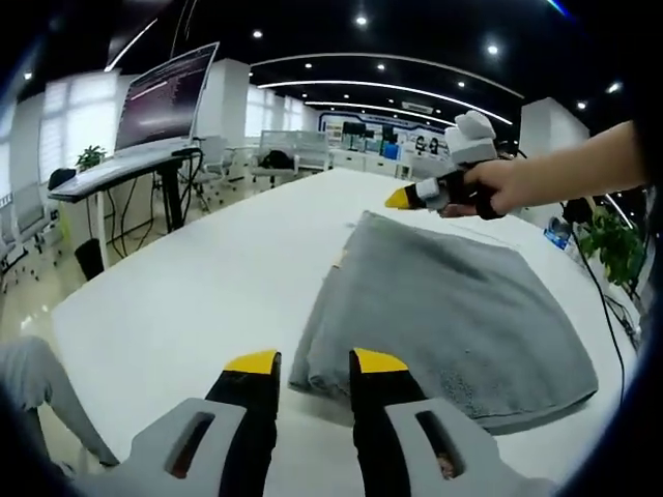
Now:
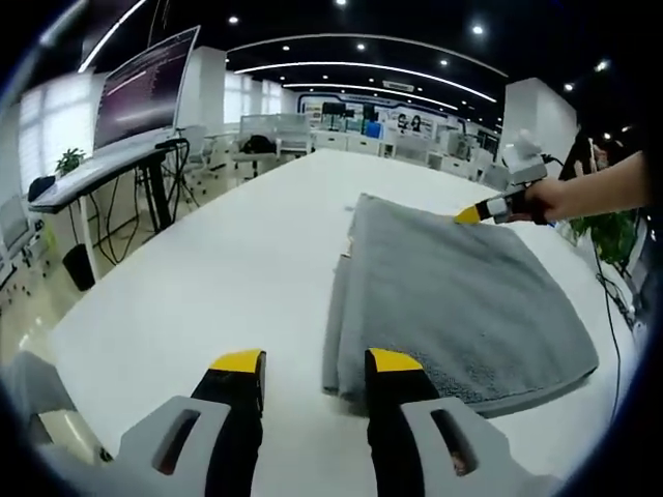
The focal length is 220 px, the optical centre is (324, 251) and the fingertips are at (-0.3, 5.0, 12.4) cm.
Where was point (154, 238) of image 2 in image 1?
[162, 239]
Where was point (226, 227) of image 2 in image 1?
[230, 233]
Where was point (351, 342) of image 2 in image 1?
[328, 346]
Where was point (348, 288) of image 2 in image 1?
[332, 296]
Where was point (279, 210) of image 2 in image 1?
[282, 222]
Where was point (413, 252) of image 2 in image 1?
[404, 267]
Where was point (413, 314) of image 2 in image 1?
[394, 325]
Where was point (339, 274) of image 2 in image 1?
[326, 283]
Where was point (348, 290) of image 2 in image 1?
[331, 298]
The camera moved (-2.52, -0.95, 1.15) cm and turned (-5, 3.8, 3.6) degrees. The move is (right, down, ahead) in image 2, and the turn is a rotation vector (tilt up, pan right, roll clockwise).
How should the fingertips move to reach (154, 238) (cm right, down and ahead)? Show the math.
In image 1: (162, 239)
Lens distortion: too large to triangulate
Depth by eye: about 23.9 cm
Right of the camera: about -23.7 cm
Down from the camera: about -1.8 cm
From the fingertips = (right, down, depth) - fingertips = (-23.7, -1.8, 23.9) - (-0.3, 5.0, 12.4) = (-23.4, -6.8, 11.5) cm
Is that point where the fingertips would close? no
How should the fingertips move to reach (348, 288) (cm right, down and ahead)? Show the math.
In image 1: (332, 296)
Lens distortion: small
Without the rotation = (332, 296) rotated by (5, -3.8, -3.6) degrees = (320, 276)
Parallax in x = 320 - 348 = -28 px
Pixels from centre = 320 - 324 = -4 px
Depth = (focal length * move right - pixels from centre * move ahead) / parallax = (220 * (-2.52) - (-4) * 1.15) / (-28) = (-554.4 - (-4.6)) / (-28) = -549.8 / (-28) = 19.6 cm
Right of the camera = (x - centre x) * depth / focal length = (348 - 324) * 19.6 / 220 = 2.1 cm
Down from the camera = (y - centre y) * depth / focal length = (288 - 251) * 19.6 / 220 = 3.3 cm
From the fingertips = (right, down, depth) - fingertips = (2.1, 3.3, 19.6) - (-0.3, 5.0, 12.4) = (2.4, -1.7, 7.2) cm
Is that point where the fingertips would close? no
